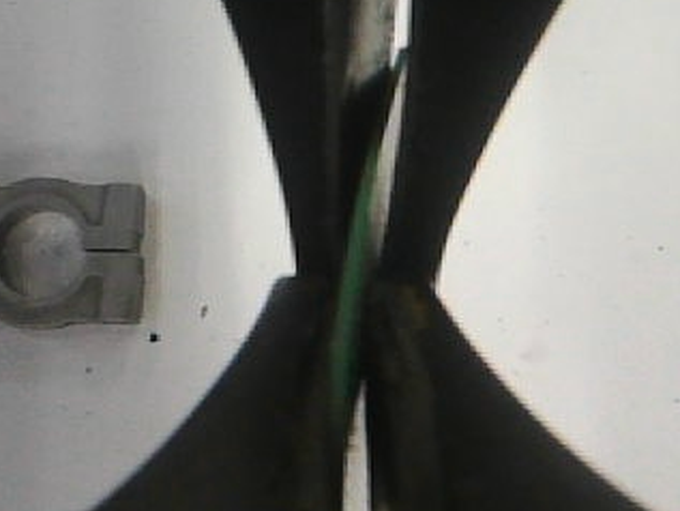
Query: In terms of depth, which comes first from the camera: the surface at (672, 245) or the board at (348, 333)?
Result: The board at (348, 333) is closer to the camera.
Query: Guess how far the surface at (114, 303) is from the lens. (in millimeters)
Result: It's roughly 287 millimeters from the lens.
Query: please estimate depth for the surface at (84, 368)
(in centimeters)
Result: Somewhere near 30 centimeters.
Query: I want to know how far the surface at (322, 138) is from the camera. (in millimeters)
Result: The surface at (322, 138) sits about 117 millimeters away.
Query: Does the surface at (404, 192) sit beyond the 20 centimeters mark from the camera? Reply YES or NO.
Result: NO
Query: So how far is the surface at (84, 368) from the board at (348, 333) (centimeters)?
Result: About 19 centimeters apart.
